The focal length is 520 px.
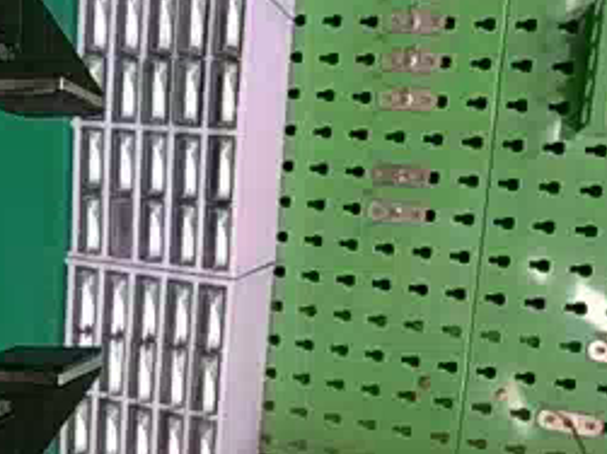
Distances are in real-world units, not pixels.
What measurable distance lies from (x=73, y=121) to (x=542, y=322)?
0.64 m

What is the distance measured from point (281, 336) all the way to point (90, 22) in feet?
1.55

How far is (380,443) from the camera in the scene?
72.4 centimetres

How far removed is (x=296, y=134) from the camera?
0.73 metres

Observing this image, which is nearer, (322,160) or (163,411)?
(163,411)

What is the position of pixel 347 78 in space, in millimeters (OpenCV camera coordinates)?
(59, -201, 705)

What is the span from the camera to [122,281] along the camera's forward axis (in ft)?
2.09

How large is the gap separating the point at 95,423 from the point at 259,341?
0.743 feet

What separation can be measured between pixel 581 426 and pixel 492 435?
11.3cm

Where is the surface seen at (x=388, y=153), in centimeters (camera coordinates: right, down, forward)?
(11.4, -9.9, 69.6)

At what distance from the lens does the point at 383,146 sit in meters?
0.70

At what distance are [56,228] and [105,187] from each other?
0.08 metres

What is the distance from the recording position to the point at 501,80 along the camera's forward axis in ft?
2.14

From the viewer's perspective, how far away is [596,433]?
2.116 feet

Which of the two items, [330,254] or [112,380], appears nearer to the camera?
[112,380]

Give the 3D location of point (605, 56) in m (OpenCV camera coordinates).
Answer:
(0.330, -0.186, 0.553)

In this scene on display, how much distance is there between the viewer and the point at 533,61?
64.3cm

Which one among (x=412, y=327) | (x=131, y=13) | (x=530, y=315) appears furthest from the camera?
(x=412, y=327)

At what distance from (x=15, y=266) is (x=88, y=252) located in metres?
0.09

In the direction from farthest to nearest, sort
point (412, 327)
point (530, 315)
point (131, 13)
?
point (412, 327) > point (530, 315) > point (131, 13)

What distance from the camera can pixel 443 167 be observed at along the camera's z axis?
0.68m

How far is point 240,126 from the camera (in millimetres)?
586

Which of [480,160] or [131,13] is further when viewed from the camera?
[480,160]
